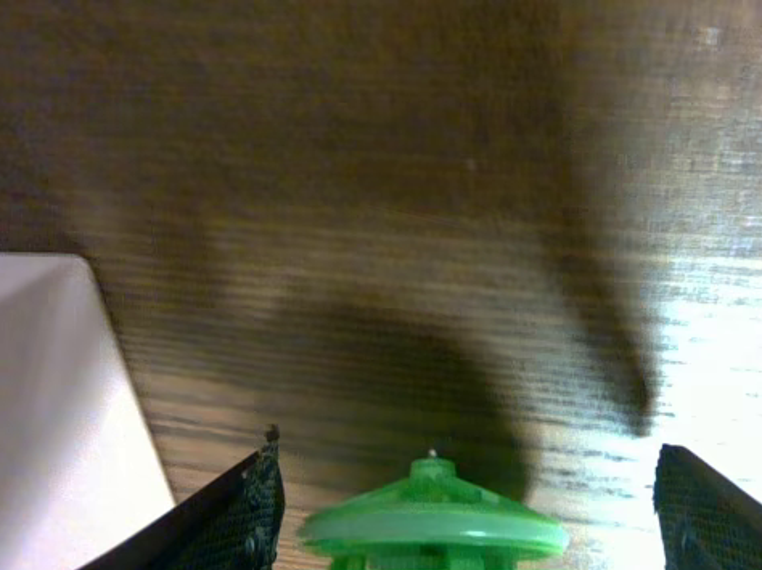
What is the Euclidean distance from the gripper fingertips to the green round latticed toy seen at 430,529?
0.6 in
